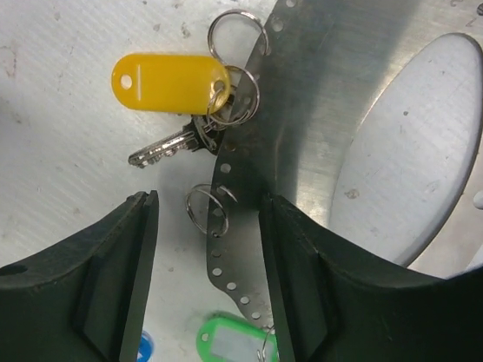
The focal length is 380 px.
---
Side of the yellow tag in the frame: left.
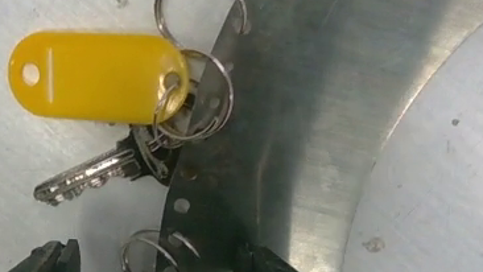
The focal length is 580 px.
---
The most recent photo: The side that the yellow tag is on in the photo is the left.
